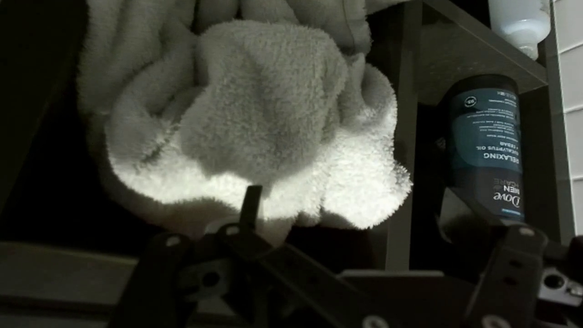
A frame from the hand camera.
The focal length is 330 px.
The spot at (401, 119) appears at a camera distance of 0.229 m.
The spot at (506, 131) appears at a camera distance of 0.312 m.
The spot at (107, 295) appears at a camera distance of 0.123 m.
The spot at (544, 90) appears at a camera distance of 0.334 m.
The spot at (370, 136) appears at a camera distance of 0.177 m.
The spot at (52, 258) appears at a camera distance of 0.118 m.
